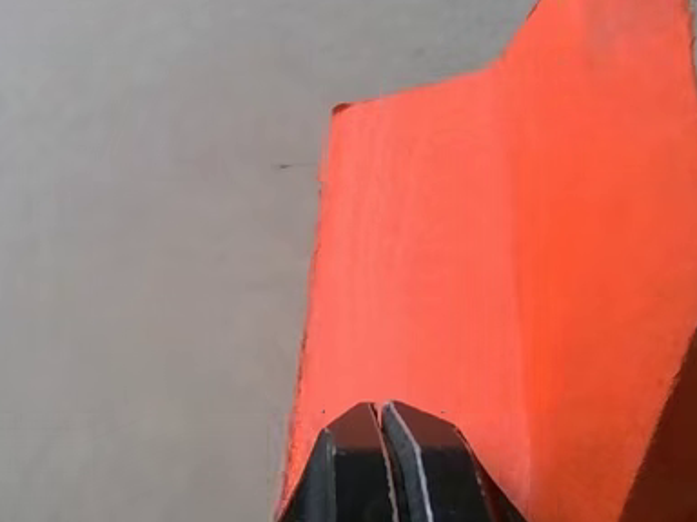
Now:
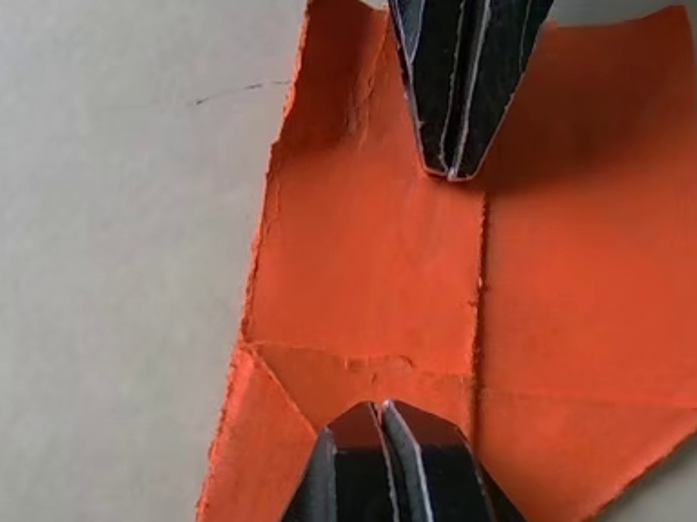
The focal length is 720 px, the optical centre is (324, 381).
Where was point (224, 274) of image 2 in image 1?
[287, 332]
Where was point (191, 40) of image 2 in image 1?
[279, 110]
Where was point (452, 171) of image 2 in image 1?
moved
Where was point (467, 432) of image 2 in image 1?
hidden
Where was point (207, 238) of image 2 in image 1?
[275, 295]
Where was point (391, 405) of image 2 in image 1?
on the gripper
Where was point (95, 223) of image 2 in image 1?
[165, 259]
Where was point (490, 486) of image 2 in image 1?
on the gripper
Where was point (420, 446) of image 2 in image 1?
on the gripper
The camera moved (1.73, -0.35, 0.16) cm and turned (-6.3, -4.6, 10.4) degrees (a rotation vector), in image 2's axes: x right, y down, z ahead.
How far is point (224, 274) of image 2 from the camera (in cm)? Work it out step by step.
Match in image 1: (287, 332)
Lens distortion: small
Without the rotation = (287, 332) rotated by (6.3, 4.6, -10.4) degrees = (329, 254)
Parallax in x = 329 - 224 = 105 px
Pixels from centre = 329 - 324 = 5 px
Depth = (focal length * move right - pixels from centre * move ahead) / parallax = (720 * 1.73 - 5 * 0.16) / 105 = (1245.6 - 0.8) / 105 = 1244.8 / 105 = 11.9 cm
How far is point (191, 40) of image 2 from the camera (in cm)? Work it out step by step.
Match in image 1: (279, 110)
Lens distortion: small
Without the rotation = (279, 110) rotated by (6.3, 4.6, -10.4) degrees = (278, 25)
Parallax in x = 278 - 191 = 87 px
Pixels from centre = 278 - 324 = -46 px
Depth = (focal length * move right - pixels from centre * move ahead) / parallax = (720 * 1.73 - (-46) * 0.16) / 87 = (1245.6 - (-7.36)) / 87 = 1252.96 / 87 = 14.4 cm
